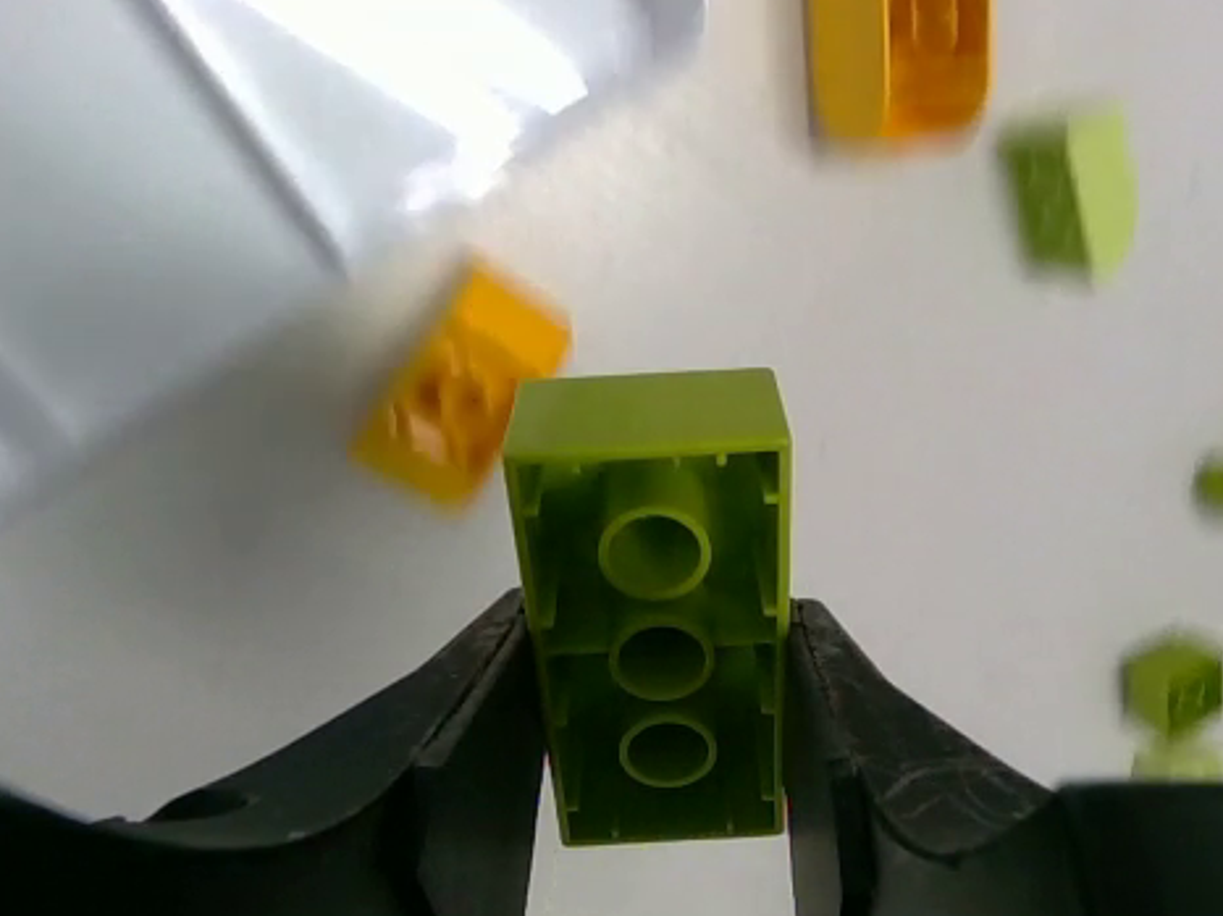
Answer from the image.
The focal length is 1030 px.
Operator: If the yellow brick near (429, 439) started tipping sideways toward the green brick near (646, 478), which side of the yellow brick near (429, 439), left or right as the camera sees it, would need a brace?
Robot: Right.
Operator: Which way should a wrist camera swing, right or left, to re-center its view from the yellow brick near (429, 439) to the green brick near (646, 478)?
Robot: Right.
